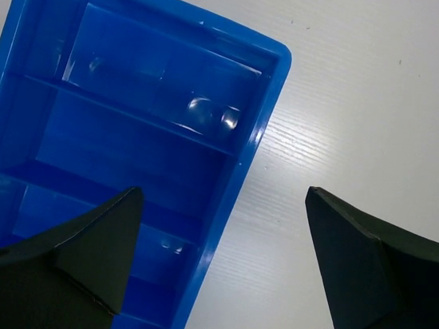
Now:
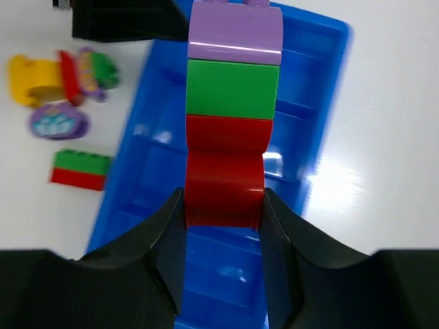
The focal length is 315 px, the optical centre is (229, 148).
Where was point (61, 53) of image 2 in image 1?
out of view
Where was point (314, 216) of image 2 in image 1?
[230, 262]
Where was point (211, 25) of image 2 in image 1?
moved
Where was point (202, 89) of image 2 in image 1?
moved
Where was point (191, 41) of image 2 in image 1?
moved
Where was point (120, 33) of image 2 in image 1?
moved
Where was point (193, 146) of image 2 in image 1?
moved
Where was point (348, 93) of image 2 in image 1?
[290, 120]
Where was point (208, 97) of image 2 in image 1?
moved
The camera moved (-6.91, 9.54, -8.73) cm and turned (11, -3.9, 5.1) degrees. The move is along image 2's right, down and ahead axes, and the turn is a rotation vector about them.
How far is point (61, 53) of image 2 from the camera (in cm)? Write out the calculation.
Match in image 1: out of view, so can't triangulate
Depth: about 37.0 cm
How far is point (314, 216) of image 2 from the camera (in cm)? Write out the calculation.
Match in image 1: (230, 262)
Lens distortion: small
With the camera's turn undone = (230, 262) rotated by (-11, 3.9, -5.1) degrees = (267, 335)
Parallax in y = 335 - 216 = 119 px
Pixels from centre = 335 - 148 = 187 px
Depth = (focal length * move down - pixels from centre * move ahead) / parallax = (315 * 9.54 - 187 * (-8.73)) / 119 = (3005.1 - (-1632.51)) / 119 = 4637.61 / 119 = 39.0 cm
